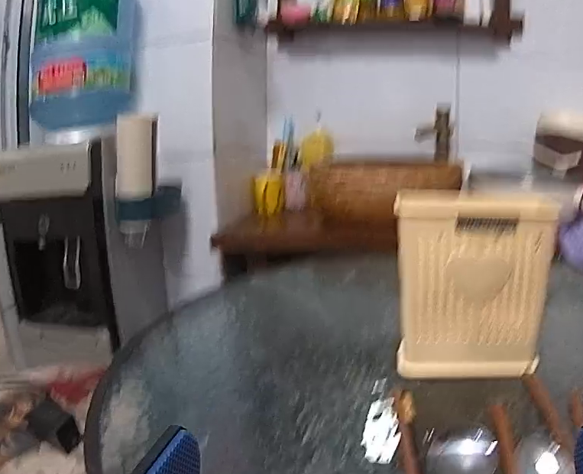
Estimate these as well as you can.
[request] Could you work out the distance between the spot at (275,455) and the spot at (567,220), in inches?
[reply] 35.1 in
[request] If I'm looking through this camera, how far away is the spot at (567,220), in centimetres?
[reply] 91.6 cm
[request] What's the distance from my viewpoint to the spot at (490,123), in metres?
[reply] 1.305 m
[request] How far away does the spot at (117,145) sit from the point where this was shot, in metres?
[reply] 0.939 m
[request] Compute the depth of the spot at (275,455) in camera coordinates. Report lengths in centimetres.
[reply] 31.2 cm
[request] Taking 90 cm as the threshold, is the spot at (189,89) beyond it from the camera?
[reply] yes
